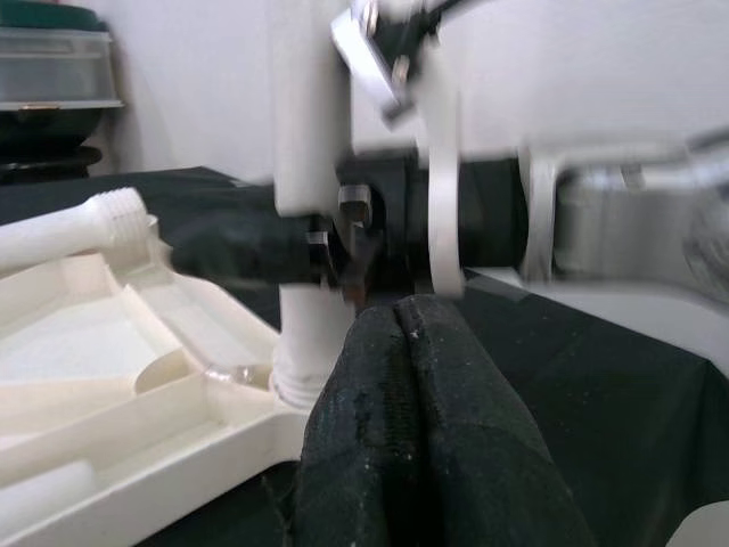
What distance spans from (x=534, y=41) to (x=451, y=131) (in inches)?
11.36

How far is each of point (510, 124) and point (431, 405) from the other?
1.324ft

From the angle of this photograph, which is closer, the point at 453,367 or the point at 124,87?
the point at 453,367

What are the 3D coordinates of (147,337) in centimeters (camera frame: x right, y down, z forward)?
(-15.6, 4.9, 32.2)

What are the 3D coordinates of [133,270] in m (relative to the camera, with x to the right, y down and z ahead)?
(-0.211, 0.001, 0.410)

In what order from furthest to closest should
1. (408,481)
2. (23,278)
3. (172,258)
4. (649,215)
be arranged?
(23,278) → (172,258) → (649,215) → (408,481)

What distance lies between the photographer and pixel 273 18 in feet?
0.569

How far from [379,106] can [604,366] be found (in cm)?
29.0

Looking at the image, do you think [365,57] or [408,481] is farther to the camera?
[365,57]

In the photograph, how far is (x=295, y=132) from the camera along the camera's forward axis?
18.0 cm

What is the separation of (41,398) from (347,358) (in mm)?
240

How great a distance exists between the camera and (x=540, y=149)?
0.167 m

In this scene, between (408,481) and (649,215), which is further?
(649,215)

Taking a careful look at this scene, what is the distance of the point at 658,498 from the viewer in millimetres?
245

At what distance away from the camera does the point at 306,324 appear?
20.9 centimetres

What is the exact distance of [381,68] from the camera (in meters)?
0.159

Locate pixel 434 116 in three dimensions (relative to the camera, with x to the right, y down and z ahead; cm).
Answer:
(2.3, -5.4, 16.1)

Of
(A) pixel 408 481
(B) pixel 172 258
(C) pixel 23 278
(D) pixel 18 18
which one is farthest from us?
(D) pixel 18 18

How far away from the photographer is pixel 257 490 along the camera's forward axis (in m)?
0.217

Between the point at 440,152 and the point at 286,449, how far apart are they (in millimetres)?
158

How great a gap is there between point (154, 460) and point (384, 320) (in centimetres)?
20.6

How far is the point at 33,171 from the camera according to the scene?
1.015 meters

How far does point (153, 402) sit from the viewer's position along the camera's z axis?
0.232 m
